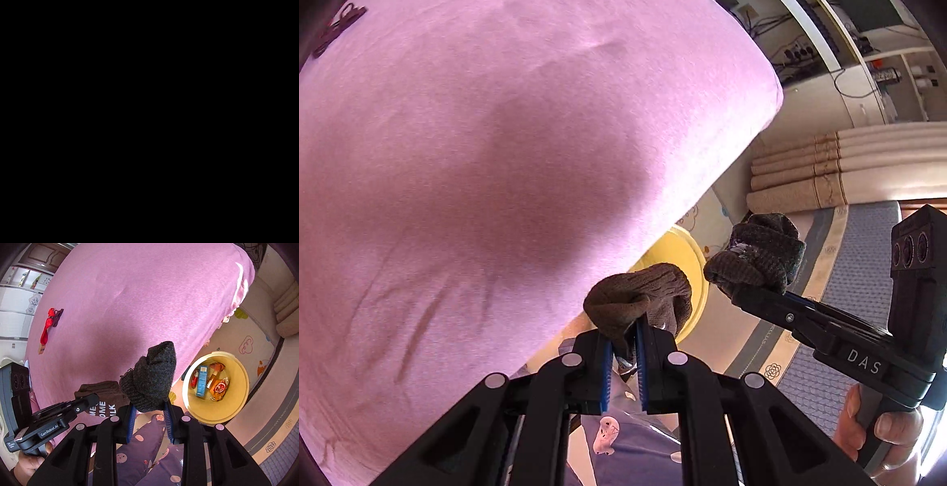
Query: Camera-wise, the blue box at x=201, y=380 or the pink bed at x=131, y=308, which is closer?
Result: pink bed
Query: Quick one: depth of the balled dark grey sock at x=151, y=379, in centimetres?
Result: 9.3
Query: quick q: the yellow round bin at x=235, y=411 under 83 cm from the cam? Answer yes or no.
Result: Yes.
